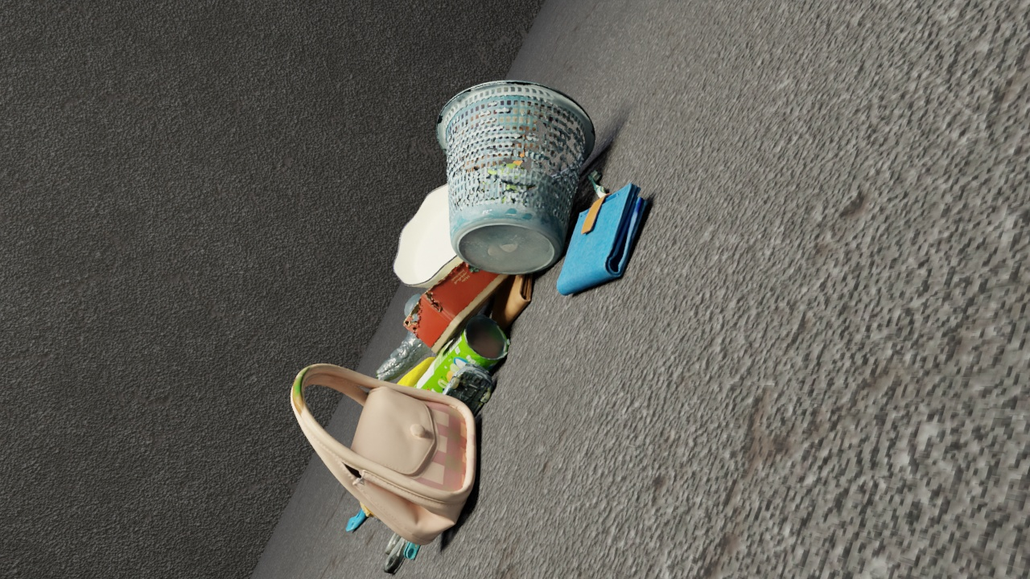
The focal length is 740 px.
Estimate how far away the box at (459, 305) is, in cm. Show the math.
Endpoints: (506, 275), (433, 351)
Actual size ≈ 15.2 cm
Apparent size = √((506 − 433)² + (351 − 275)²) = 105 px
Depth = focal length × actual size / apparent size = 740 × 15.2 / 105 = 107.1 cm
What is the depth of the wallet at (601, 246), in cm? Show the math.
Endpoints: (637, 186), (560, 293)
Actual size ≈ 14.5 cm
Apparent size = √((637 − 560)² + (293 − 186)²) = 132 px
Depth = focal length × actual size / apparent size = 740 × 14.5 / 132 = 81.3 cm
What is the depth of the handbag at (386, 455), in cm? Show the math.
Endpoints: (291, 406), (477, 457)
Actual size ≈ 22.7 cm
Apparent size = √((477 − 291)² + (457 − 406)²) = 193 px
Depth = focal length × actual size / apparent size = 740 × 22.7 / 193 = 87.0 cm
